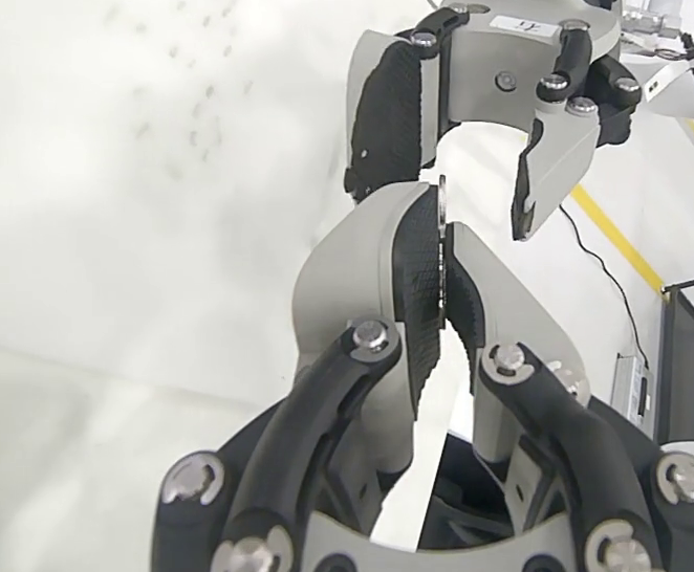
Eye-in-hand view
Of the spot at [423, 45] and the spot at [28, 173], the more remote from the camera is the spot at [28, 173].
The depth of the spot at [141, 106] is 24.9 centimeters.
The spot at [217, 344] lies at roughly 25.1 centimeters from the camera.
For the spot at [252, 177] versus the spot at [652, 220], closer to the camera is the spot at [252, 177].
